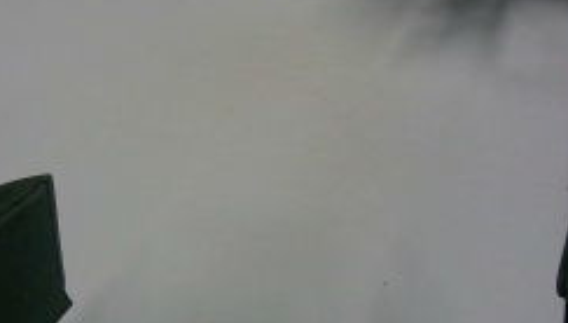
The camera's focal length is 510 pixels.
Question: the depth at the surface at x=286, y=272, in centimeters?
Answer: 19.1 centimeters.

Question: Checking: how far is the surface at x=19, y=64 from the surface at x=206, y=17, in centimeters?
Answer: 12.0 centimeters.

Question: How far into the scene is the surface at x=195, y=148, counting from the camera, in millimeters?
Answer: 240 millimeters.

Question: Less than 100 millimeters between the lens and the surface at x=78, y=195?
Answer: No.

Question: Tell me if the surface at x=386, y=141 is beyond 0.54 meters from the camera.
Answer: No.

